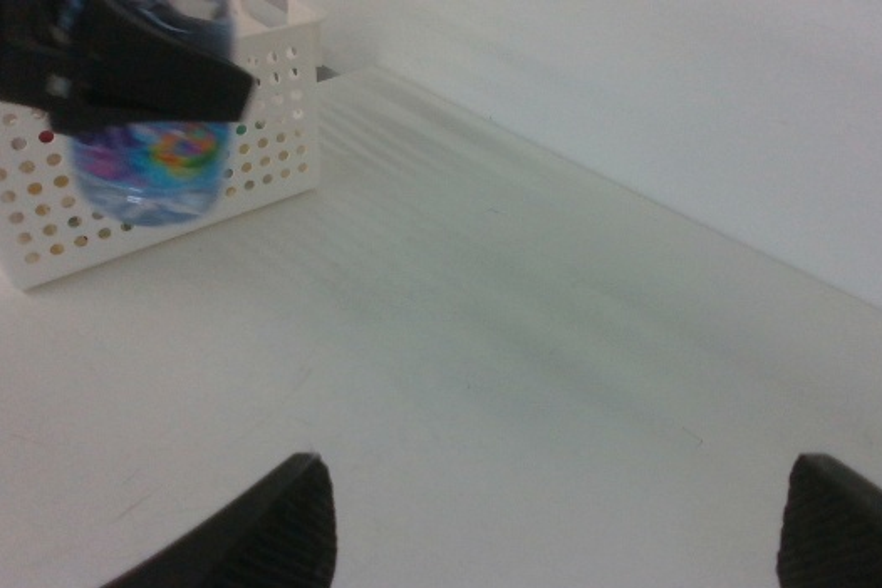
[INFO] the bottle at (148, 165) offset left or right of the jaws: left 15.8 cm
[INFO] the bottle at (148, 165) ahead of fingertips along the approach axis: 20.5 cm
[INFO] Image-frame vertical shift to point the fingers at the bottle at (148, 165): up
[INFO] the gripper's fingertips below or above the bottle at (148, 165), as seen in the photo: below
